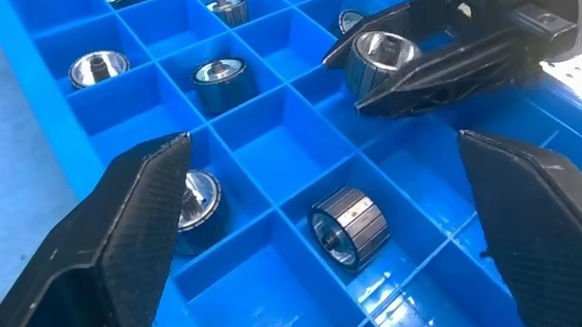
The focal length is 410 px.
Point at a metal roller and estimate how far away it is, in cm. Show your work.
Pixel: (349, 227)
Endpoints: (325, 199), (373, 254)
Span in pixels = √((373 - 325)² + (254 - 199)²) = 73 px
Real span ≈ 3.2 cm
Distance from the camera = focal length · real span / span in pixels = 410 · 3.2 / 73 = 18.0 cm
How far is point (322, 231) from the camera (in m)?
0.191
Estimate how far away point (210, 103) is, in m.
0.236
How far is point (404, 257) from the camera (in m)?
0.196
